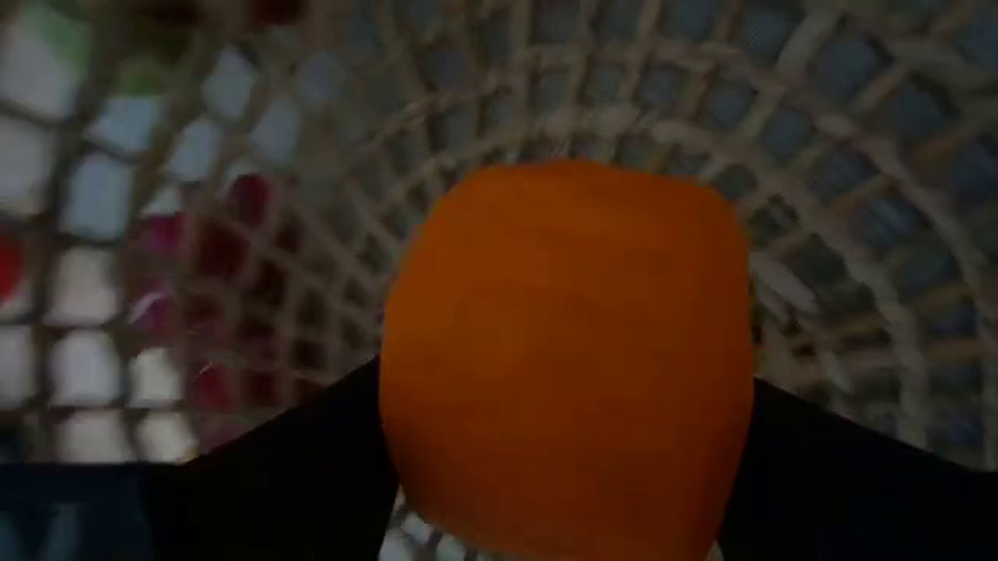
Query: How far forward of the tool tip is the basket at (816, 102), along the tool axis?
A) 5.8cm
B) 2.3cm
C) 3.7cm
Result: A) 5.8cm
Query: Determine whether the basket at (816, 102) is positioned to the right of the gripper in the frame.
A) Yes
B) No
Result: A) Yes
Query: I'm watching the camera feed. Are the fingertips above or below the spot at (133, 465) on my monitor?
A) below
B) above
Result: B) above
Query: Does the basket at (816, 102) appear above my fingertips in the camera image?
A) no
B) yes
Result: B) yes
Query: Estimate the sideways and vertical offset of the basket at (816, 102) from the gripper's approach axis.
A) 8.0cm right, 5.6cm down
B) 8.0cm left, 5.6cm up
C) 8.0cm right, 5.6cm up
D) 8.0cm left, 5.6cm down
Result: C) 8.0cm right, 5.6cm up
